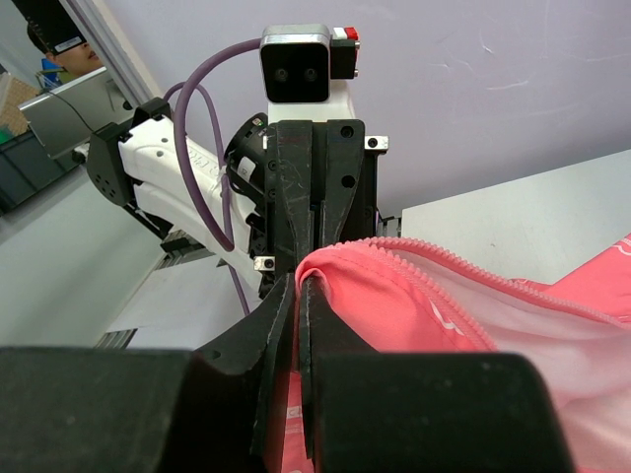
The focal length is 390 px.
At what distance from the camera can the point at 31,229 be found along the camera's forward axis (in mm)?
2114

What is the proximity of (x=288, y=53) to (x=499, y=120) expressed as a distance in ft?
1.67

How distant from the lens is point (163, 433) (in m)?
0.03

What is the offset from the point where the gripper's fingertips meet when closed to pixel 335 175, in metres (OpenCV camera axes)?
(0.018, -0.054, 0.068)

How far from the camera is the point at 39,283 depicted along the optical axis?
2.07m

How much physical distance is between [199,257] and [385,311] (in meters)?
0.85

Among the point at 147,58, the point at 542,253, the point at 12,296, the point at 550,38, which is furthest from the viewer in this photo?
the point at 12,296

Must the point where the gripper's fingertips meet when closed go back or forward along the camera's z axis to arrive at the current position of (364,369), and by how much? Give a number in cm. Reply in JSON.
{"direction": "back", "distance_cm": 11.6}

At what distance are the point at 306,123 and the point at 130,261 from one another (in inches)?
104.04

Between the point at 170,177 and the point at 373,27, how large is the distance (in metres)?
0.39

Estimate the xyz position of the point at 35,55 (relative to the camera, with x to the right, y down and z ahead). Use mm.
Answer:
(-1773, -1183, 2421)

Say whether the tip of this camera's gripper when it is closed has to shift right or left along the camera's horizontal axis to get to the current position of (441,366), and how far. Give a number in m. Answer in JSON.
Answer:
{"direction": "right", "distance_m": 0.017}

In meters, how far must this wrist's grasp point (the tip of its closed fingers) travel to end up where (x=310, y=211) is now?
0.07

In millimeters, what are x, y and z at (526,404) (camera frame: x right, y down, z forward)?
(18, 14, 32)

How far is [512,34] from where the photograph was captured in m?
0.54

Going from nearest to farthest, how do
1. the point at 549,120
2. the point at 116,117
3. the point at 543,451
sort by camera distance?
the point at 543,451 < the point at 549,120 < the point at 116,117

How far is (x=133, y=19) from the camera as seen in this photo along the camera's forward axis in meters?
0.62

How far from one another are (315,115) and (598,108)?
553 millimetres

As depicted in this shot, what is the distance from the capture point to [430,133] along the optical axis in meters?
0.65

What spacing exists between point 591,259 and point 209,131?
630 millimetres

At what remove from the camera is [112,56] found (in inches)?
25.21

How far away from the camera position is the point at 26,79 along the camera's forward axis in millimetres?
2474

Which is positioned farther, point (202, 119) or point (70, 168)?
point (70, 168)

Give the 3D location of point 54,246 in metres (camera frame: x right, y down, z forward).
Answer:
(-1.494, 0.026, 2.186)

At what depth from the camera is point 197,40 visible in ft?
2.04

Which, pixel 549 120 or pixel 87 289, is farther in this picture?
pixel 87 289

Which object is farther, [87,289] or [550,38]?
[87,289]
